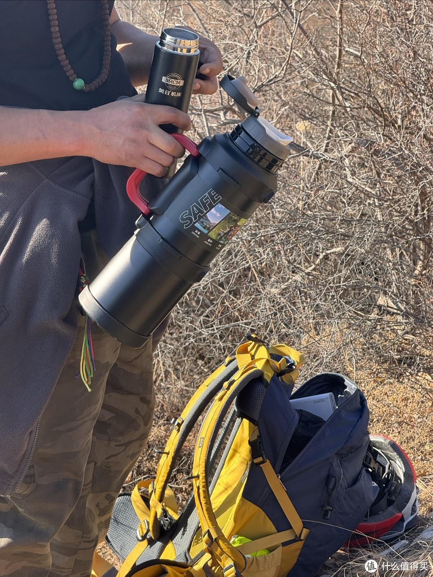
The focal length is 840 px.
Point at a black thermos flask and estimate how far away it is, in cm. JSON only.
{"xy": [187, 222], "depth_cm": 106.8}
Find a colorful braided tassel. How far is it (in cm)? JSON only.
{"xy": [86, 342], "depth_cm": 116.6}
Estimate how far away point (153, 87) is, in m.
1.079
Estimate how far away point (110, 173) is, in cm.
113.3
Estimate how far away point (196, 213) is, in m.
1.064
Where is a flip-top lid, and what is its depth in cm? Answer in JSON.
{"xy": [241, 93], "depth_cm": 106.8}
